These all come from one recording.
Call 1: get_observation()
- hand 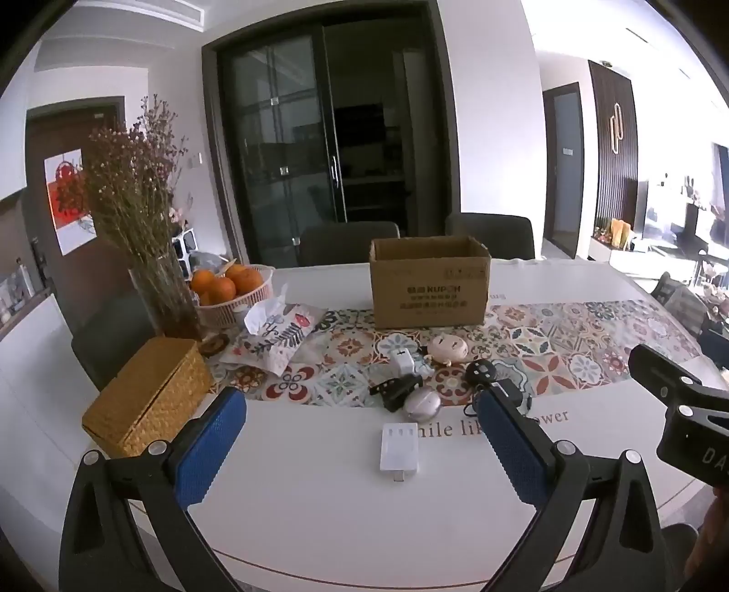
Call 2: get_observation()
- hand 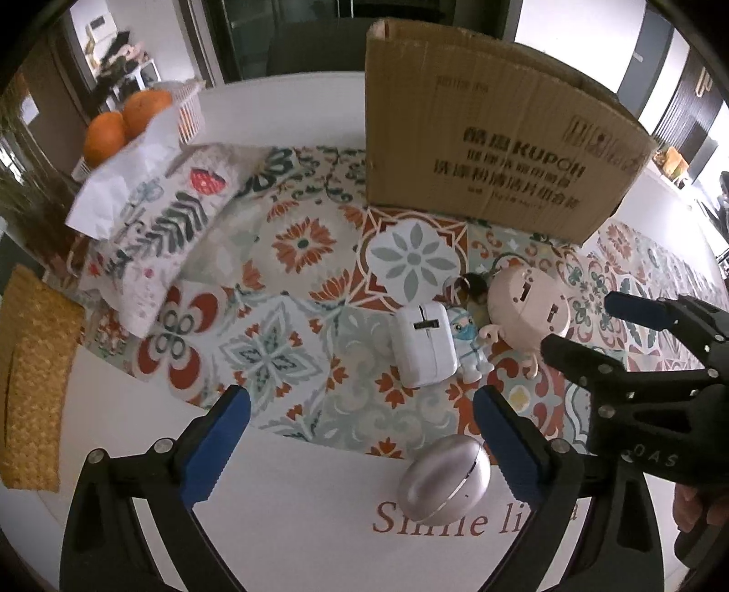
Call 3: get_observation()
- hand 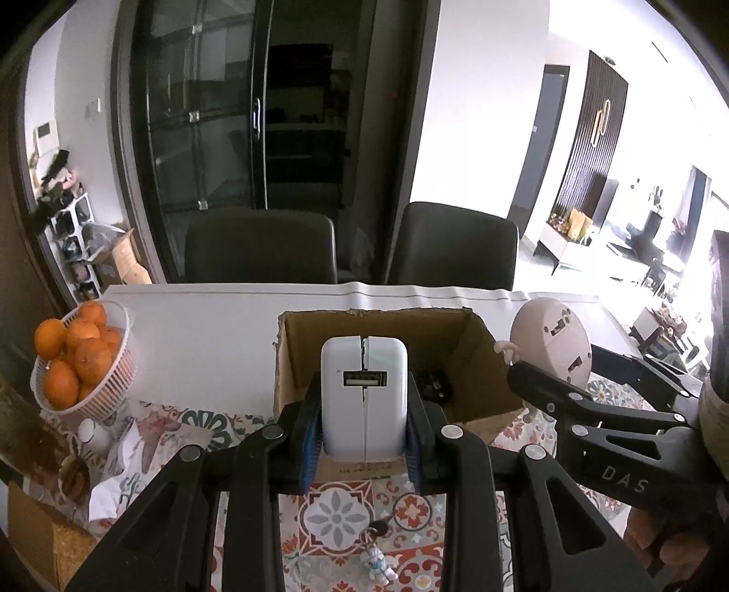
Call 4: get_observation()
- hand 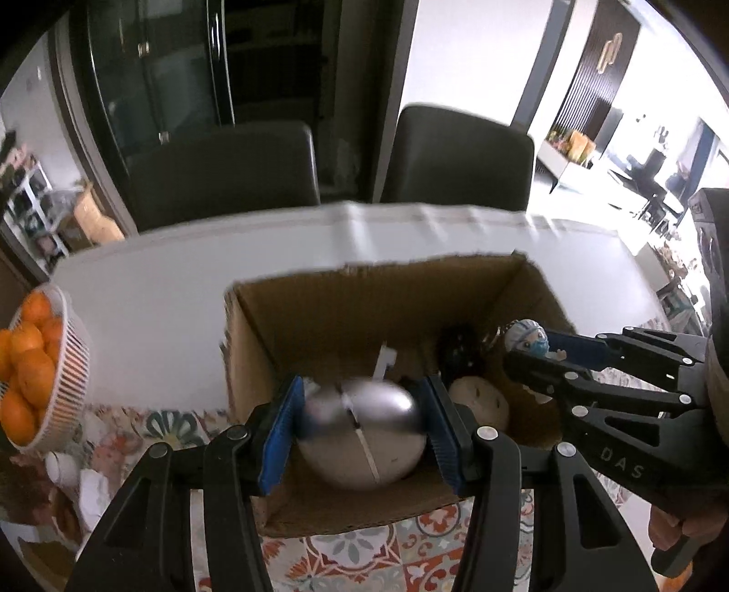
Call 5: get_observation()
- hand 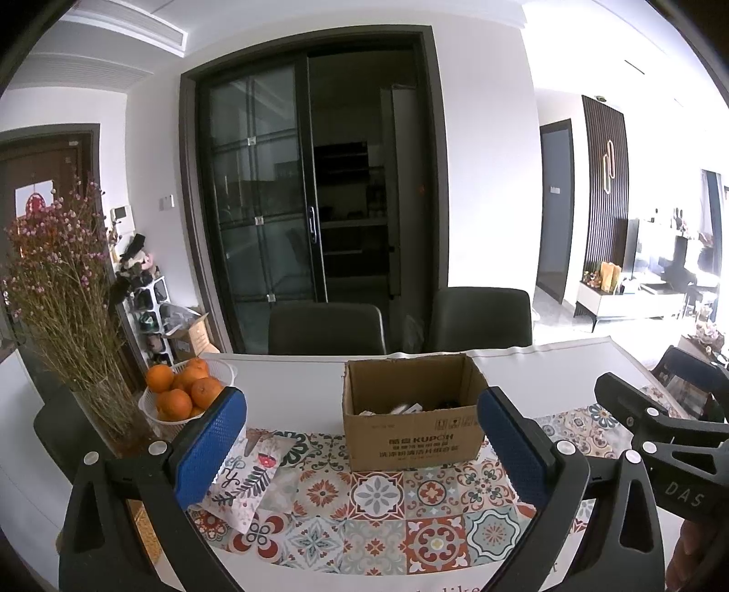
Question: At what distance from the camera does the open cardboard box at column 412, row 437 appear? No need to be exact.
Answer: 399 mm

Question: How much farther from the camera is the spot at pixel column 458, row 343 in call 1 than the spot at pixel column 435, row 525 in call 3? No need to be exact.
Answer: 206 mm

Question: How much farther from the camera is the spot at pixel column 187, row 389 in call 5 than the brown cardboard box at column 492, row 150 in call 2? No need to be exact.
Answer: 354 mm

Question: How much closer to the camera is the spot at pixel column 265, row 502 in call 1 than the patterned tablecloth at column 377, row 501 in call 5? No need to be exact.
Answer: 104 mm

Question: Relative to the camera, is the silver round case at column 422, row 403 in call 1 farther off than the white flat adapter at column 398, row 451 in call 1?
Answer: yep

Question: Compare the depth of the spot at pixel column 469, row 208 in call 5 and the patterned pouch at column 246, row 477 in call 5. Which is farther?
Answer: the spot at pixel column 469, row 208 in call 5

